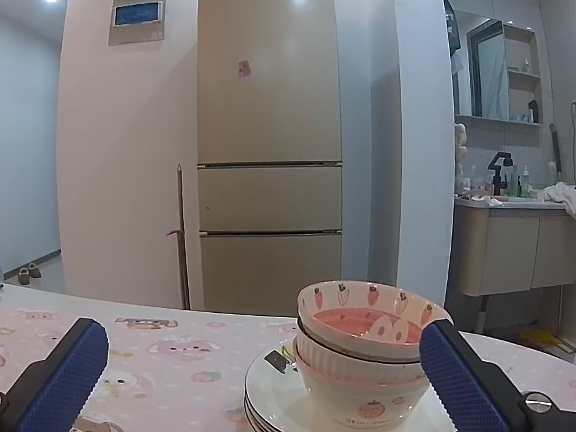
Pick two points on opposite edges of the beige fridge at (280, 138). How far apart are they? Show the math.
True size ≈ 51.2 cm
Opposite edges: (198, 138), (340, 138)
Apparent size = 340 − 198 = 142 px
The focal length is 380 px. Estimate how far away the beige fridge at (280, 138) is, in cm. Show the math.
Depth = focal length × true size / apparent size = 380 × 51.2 / 142 = 137.0 cm
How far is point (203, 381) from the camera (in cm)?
37.8
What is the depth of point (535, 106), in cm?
173.3
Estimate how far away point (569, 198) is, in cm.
137.3
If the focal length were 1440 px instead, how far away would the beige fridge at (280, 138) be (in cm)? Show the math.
Depth = focal length × true size / apparent size = 1440 × 51.2 / 142 = 519.2 cm
